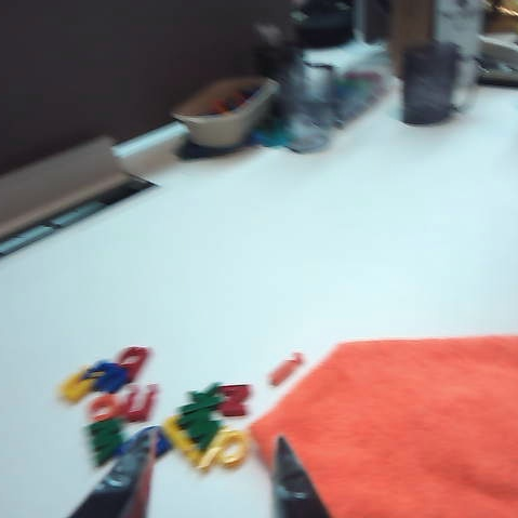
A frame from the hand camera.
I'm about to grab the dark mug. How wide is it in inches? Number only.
2.7
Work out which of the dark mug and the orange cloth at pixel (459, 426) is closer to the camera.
orange cloth
